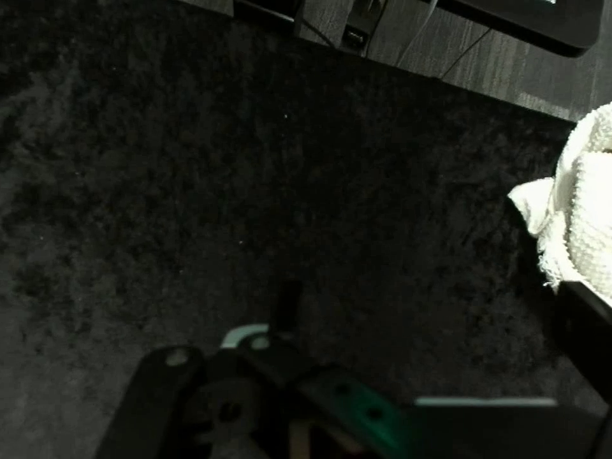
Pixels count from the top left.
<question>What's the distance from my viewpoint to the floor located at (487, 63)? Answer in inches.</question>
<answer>58.1 inches, roughly.</answer>
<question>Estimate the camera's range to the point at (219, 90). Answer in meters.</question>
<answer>The depth is 0.291 meters.</answer>
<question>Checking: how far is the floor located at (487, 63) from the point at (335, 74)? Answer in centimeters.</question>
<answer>137.3 centimeters</answer>
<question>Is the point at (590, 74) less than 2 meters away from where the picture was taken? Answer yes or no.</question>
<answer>yes</answer>
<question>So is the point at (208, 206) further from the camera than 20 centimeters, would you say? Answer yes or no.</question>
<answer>yes</answer>
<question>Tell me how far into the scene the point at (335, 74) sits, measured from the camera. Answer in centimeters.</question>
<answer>The point at (335, 74) sits about 30.4 centimeters away.</answer>
